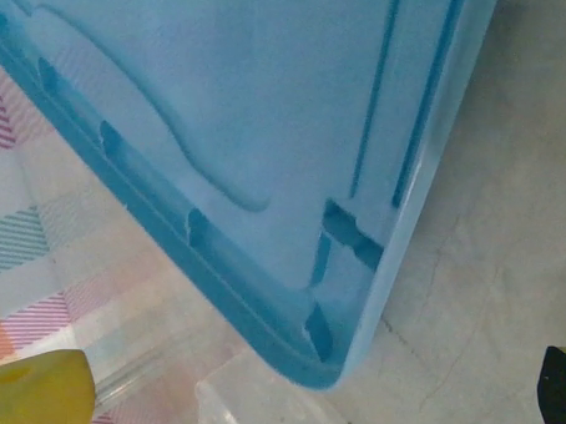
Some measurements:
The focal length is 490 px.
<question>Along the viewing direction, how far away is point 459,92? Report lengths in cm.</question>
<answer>about 8 cm</answer>
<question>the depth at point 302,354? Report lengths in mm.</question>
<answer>about 169 mm</answer>
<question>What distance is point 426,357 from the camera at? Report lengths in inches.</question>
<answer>about 5 in</answer>
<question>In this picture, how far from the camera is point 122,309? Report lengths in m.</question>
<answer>about 0.42 m</answer>
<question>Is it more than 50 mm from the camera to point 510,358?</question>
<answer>yes</answer>
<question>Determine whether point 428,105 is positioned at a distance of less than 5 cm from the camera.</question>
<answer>no</answer>
